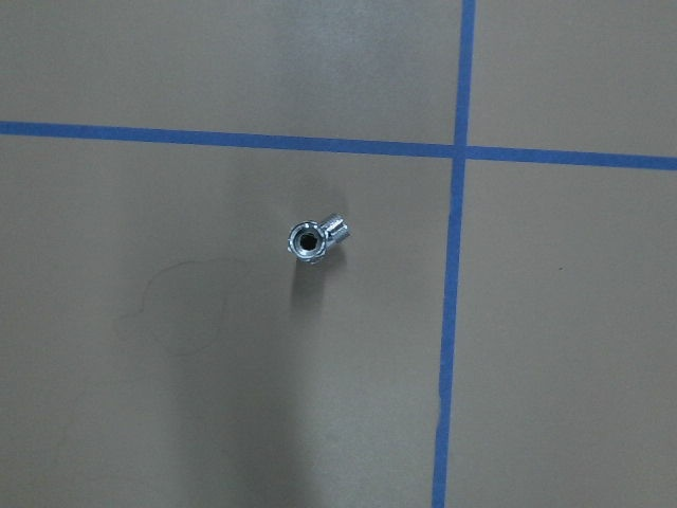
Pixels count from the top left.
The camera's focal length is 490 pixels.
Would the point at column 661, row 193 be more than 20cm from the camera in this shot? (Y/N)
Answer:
Y
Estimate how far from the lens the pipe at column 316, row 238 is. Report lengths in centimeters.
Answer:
32.8
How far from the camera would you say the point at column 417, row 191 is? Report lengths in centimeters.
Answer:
37.1
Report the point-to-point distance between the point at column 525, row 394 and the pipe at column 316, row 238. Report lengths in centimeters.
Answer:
19.9
